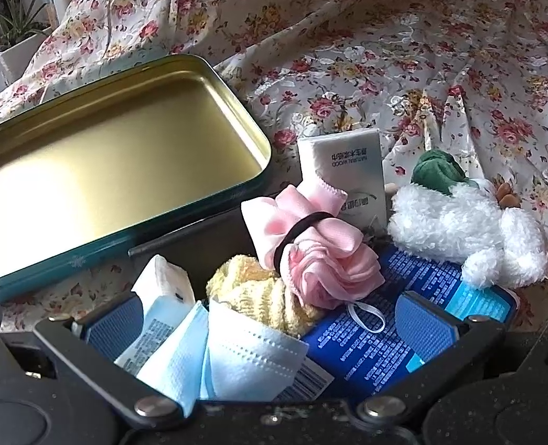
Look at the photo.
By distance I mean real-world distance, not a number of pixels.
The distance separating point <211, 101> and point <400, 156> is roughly 0.207 m.
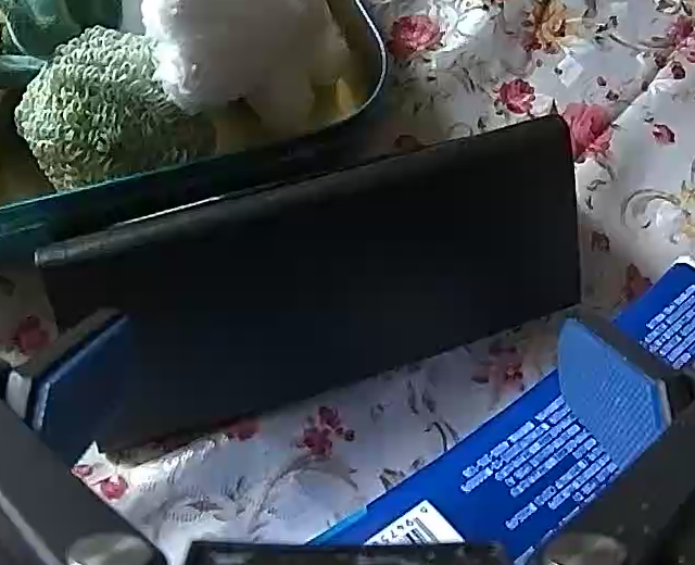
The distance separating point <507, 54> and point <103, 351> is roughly 0.264 m.
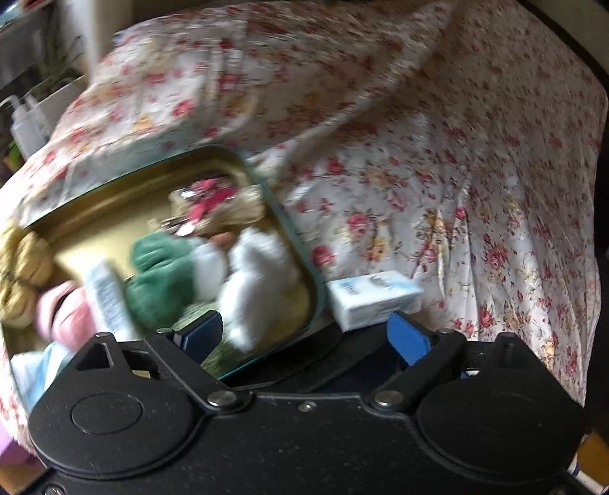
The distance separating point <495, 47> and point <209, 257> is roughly 0.902 m.
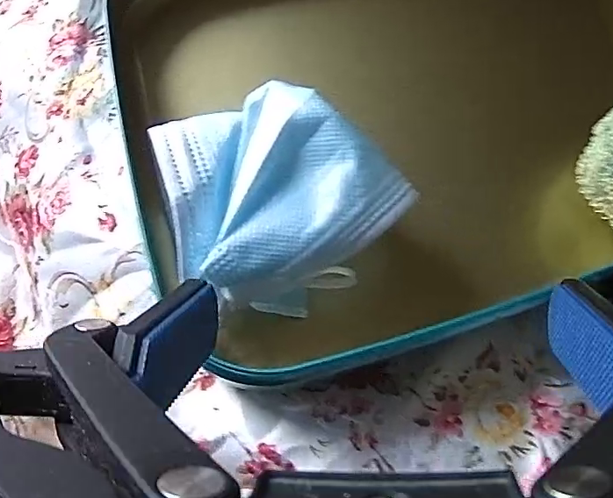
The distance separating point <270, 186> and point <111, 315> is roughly 0.090 m.
